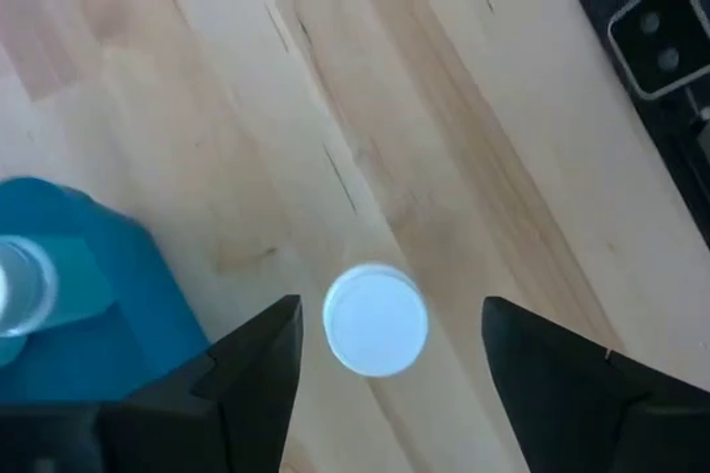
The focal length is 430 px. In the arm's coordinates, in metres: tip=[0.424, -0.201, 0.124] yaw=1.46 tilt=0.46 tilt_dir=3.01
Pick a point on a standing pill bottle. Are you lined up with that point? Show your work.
Standing pill bottle: pixel (376, 319)
Spot straight below the gripper: (385, 308)
Error right in the picture: about -0.003 m
Error up in the picture: about -0.004 m
Picture right, in the arm's axes = (cos(yaw), sin(yaw)) = (cos(1.46), sin(1.46)) = (0.111, 0.994)
Picture up, in the arm's axes = (-sin(yaw), cos(yaw)) = (-0.994, 0.111)
Move = error right * picture right + error up * picture up = -0.003 * (0.111, 0.994) + (-0.004) * (-0.994, 0.111) = (0.004, -0.003) m
New position = tip + move = (0.424, -0.201) + (0.004, -0.003) = (0.428, -0.204) m
Distance to move = sqrt(0.004^2 + (-0.003)^2) = 0.005 m
Lined up (within 0.02 m)? 0.005 < 0.02, so yes
